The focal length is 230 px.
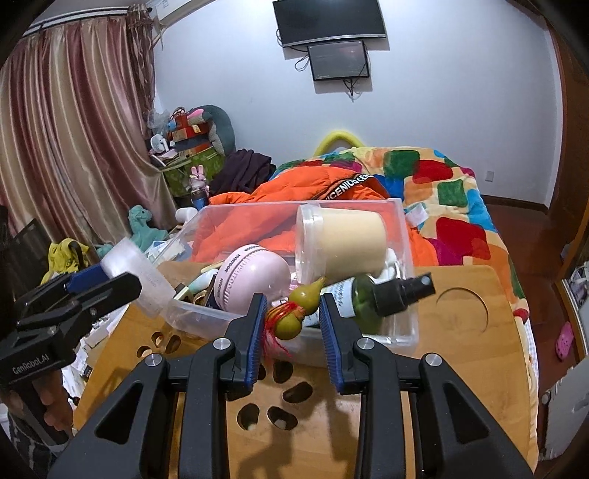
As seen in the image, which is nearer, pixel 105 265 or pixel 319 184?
pixel 105 265

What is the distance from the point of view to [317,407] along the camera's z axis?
5.89 inches

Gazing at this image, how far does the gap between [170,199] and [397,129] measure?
6.222 feet

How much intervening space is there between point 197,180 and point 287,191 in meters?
0.89

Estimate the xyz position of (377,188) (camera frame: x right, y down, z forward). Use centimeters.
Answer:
(20.0, -12.8, 48.2)

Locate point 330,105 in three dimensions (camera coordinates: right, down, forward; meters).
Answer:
(0.298, -1.013, 1.422)

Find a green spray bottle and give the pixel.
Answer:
(372, 297)

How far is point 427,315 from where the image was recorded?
193 mm

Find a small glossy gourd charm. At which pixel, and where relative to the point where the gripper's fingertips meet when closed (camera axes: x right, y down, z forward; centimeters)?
(300, 308), offset (0.4, -0.4, -1.7)

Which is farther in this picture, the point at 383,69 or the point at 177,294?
the point at 383,69

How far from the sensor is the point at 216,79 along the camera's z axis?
1449 millimetres

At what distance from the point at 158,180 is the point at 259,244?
176.4 centimetres

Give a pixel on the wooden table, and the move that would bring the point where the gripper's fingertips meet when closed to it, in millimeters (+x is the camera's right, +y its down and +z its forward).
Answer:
(460,332), offset (168, 50, 37)

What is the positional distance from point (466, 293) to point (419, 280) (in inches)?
6.10

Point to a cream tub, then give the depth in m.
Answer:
(344, 241), 0.155 m

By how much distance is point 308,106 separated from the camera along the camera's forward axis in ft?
4.83

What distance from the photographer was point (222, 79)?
1.45 metres

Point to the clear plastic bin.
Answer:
(399,225)

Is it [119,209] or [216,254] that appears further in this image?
[119,209]

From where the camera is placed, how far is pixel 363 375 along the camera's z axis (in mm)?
66

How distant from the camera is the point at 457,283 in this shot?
209 millimetres

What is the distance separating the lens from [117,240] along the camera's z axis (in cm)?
147.6
